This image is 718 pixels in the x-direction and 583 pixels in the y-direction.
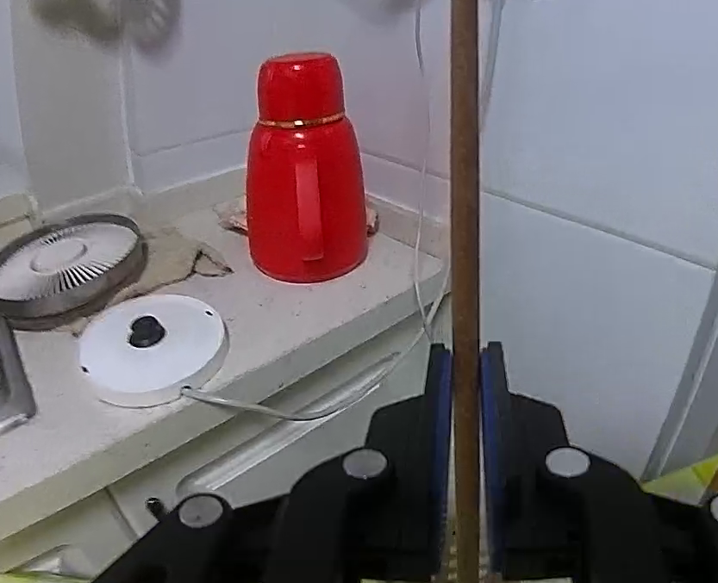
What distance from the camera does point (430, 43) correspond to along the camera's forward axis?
1.749ft

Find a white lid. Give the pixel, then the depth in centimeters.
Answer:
(152, 345), 46.3 centimeters

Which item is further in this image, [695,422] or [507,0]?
[695,422]

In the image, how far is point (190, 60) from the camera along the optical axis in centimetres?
68.5

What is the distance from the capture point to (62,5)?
568 mm

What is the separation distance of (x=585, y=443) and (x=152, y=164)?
2.300 ft

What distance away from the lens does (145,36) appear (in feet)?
2.069

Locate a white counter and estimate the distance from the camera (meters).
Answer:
(297, 328), 0.522 meters

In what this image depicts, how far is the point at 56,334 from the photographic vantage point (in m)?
0.505

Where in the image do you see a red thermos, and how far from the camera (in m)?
(306, 173), 0.509 m

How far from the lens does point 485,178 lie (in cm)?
54.8

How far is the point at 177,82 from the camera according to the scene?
2.262ft

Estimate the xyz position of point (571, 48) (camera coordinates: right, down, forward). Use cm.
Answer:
(18.5, -21.9, 41.4)

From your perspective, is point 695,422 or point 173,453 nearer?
point 173,453

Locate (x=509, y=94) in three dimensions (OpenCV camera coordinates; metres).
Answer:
(0.145, -0.195, 0.484)

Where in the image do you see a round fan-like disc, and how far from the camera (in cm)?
(65, 263), 55.4 cm

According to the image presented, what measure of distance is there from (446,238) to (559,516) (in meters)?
0.554

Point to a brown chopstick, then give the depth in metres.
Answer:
[465, 182], 0.110 metres

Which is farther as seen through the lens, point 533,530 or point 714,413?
point 714,413

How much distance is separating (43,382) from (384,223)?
0.455 meters

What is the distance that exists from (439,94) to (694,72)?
28.4 centimetres

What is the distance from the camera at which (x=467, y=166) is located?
0.357ft
